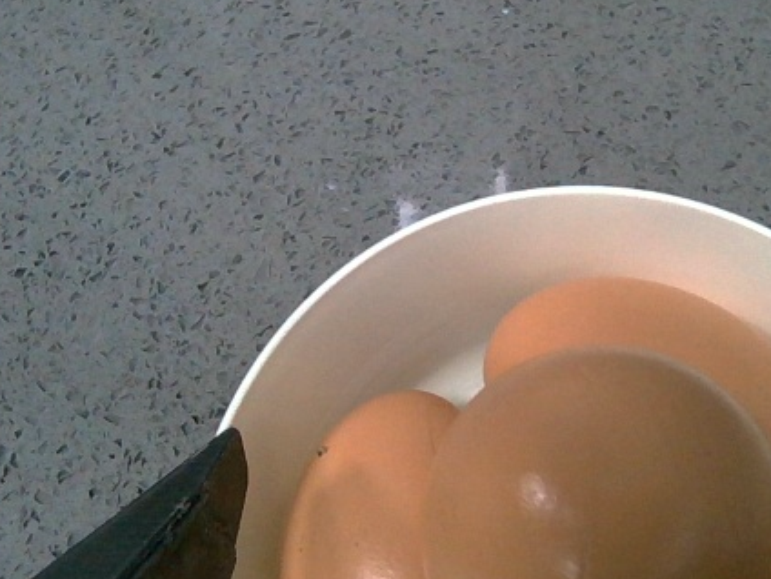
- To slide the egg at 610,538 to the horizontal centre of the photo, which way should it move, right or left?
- Left.
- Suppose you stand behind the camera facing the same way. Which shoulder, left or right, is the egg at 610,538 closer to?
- Right.
